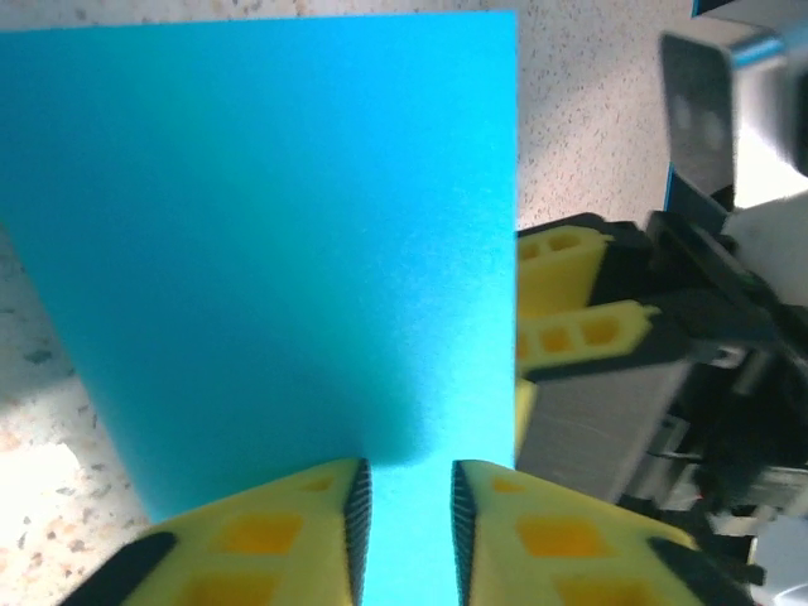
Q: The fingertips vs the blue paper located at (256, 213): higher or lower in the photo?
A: lower
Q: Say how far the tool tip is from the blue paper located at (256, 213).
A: roughly 5.6 cm
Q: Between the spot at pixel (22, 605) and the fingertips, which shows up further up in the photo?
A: the fingertips
